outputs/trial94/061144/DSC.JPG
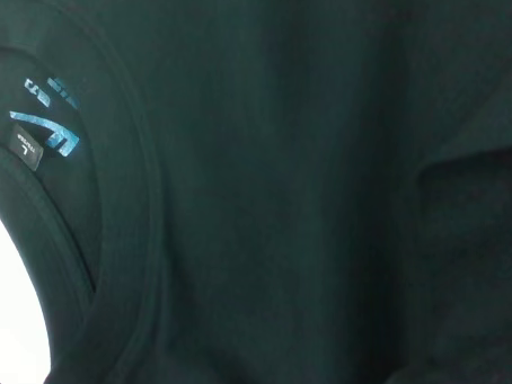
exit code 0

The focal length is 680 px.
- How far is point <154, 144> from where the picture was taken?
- I'd say 253 millimeters.
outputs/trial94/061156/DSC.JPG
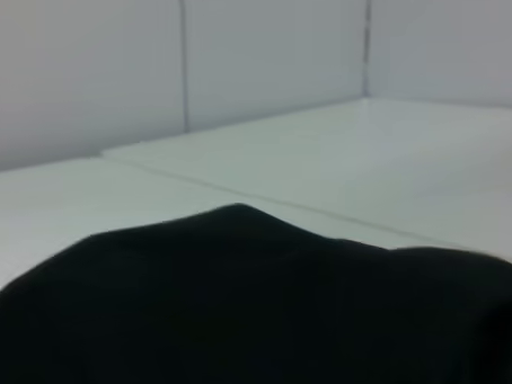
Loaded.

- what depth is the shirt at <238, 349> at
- It's roughly 351 millimeters from the lens.
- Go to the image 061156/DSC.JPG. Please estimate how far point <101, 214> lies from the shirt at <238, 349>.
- Somewhere around 286 millimeters.
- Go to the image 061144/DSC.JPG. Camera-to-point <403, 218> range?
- The camera is 210 millimeters from point <403, 218>.
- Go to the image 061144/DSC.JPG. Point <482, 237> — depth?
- It's 199 millimeters away.
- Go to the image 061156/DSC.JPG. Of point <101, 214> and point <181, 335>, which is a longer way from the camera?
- Point <101, 214>, by depth.
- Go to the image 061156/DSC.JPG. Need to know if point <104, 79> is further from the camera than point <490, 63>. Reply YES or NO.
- NO
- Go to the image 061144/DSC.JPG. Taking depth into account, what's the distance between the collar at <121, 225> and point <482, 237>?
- My estimate is 131 millimeters.
